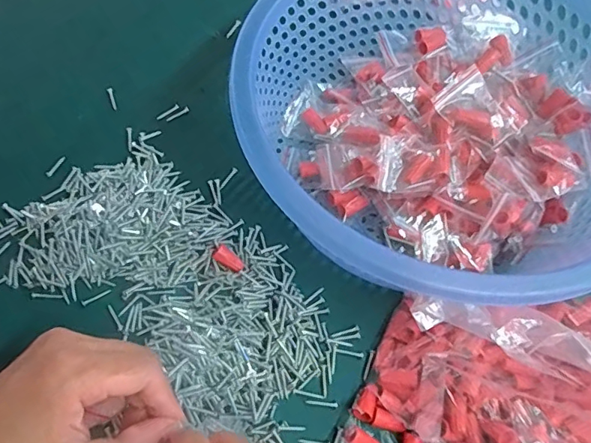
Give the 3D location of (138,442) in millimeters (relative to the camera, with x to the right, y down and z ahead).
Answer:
(-77, 107, 238)

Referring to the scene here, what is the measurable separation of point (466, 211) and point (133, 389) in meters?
0.251

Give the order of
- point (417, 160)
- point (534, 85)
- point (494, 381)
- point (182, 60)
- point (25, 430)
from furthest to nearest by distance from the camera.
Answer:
point (182, 60), point (534, 85), point (417, 160), point (494, 381), point (25, 430)

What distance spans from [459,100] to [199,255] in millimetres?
216

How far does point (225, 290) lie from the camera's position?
0.347 meters

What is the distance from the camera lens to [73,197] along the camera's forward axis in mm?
367

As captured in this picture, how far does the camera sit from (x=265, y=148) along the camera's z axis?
0.970 feet

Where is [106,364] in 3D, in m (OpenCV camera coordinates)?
(-0.090, 0.068, 0.233)

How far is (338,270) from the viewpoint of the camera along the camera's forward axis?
368 mm

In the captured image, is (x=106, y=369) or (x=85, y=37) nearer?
(x=106, y=369)

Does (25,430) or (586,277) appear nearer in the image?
(25,430)

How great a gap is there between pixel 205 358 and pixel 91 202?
14.4 centimetres

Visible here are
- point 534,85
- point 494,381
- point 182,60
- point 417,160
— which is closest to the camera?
point 494,381

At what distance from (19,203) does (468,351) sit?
1.074 feet

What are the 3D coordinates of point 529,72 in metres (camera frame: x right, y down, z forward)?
(0.176, -0.114, 0.405)

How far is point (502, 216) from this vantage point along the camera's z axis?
35.1cm

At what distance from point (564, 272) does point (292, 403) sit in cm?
17.2

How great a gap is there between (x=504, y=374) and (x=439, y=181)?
130mm

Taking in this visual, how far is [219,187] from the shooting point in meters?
0.388

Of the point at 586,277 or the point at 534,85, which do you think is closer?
the point at 586,277

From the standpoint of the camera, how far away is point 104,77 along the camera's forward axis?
43.5 cm

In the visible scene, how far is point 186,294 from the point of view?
34.8cm

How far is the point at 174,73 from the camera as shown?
1.453ft
